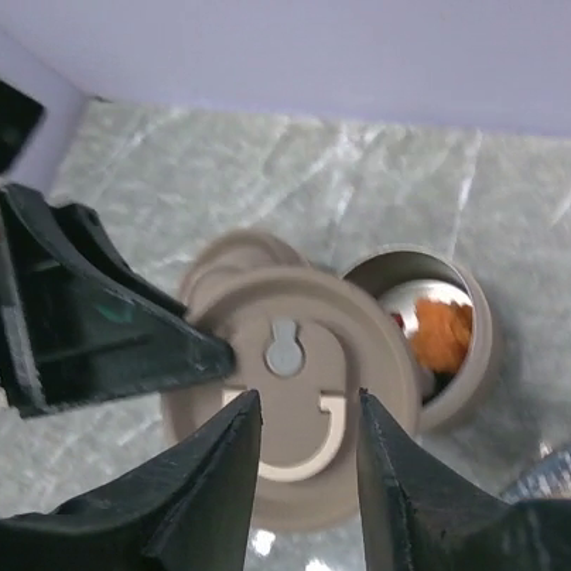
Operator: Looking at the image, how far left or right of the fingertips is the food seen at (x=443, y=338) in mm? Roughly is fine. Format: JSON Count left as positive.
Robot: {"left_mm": -69}
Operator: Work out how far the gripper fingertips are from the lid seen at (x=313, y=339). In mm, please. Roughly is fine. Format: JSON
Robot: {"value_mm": 94}
